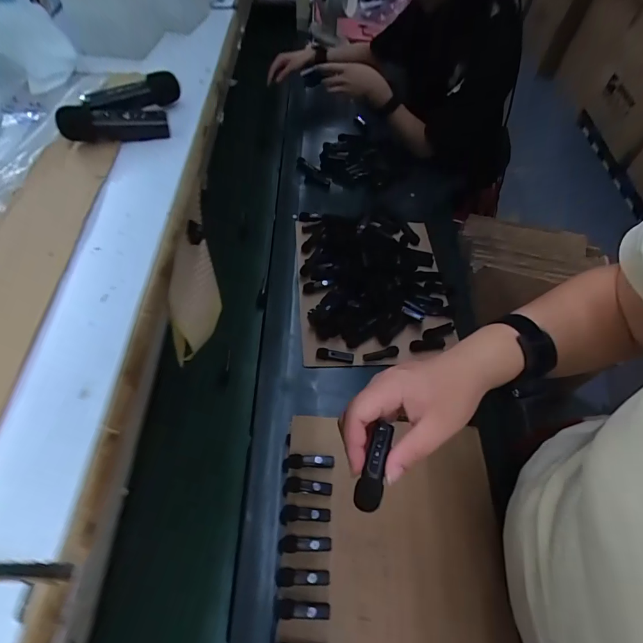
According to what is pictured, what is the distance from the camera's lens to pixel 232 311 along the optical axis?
2.255ft

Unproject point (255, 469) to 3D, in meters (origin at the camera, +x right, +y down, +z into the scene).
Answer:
(-0.099, 0.225, 0.584)

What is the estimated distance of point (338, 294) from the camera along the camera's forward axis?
692mm

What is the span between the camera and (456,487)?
1.693ft

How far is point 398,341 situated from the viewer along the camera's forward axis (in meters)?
0.693

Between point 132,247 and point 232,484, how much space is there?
0.448 meters

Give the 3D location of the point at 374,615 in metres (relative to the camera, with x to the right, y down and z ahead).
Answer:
(0.065, 0.359, 0.469)

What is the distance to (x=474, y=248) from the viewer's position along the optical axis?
939 mm

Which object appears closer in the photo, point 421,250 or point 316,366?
point 316,366

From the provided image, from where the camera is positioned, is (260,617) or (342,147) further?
(342,147)

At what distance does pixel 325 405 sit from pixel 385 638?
0.305 m

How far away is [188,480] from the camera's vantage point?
535mm

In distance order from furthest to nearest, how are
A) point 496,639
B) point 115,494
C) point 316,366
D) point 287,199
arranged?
1. point 287,199
2. point 316,366
3. point 496,639
4. point 115,494

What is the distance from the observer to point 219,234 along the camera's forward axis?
0.708m

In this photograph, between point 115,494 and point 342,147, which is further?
point 342,147

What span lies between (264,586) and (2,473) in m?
0.471

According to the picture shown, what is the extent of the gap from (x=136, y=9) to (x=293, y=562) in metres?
0.591

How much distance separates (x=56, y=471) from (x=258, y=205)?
0.750 metres

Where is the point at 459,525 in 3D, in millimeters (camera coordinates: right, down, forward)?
(182, 268, 507)

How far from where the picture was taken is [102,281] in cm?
19.5

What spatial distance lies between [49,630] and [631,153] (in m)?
2.360

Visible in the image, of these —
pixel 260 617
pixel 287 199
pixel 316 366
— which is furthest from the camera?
pixel 287 199

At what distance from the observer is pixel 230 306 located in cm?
68.9
